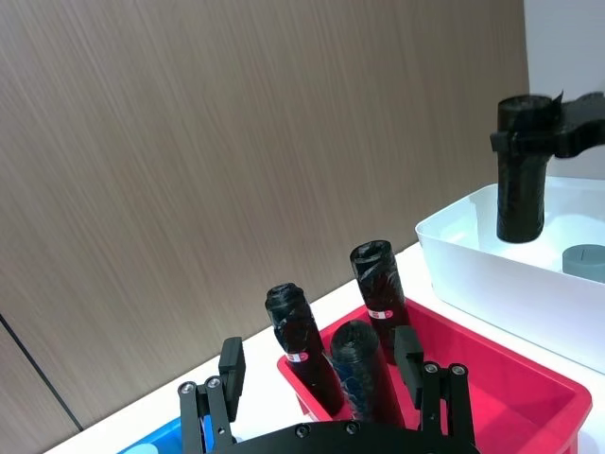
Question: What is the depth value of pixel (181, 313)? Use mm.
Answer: 543

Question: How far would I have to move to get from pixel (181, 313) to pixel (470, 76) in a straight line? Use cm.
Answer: 67.9

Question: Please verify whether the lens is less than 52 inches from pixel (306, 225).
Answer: yes

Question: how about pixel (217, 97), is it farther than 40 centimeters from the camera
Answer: yes

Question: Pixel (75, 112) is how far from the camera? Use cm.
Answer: 44.2

